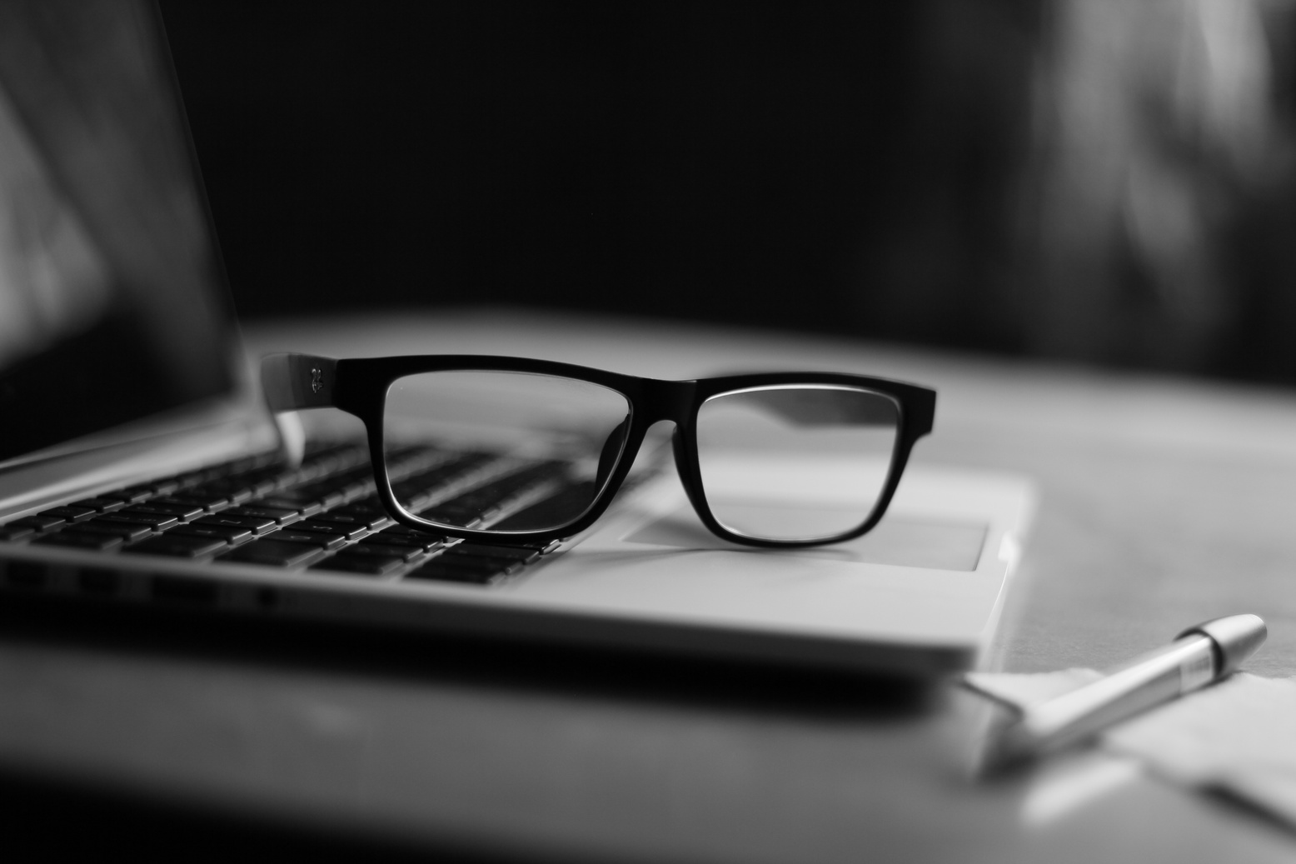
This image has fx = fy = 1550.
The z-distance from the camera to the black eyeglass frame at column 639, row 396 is 13 inches.
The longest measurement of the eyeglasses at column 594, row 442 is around 6 inches.
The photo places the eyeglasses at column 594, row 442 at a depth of 15 inches.
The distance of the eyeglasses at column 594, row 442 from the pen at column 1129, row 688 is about 6 inches.
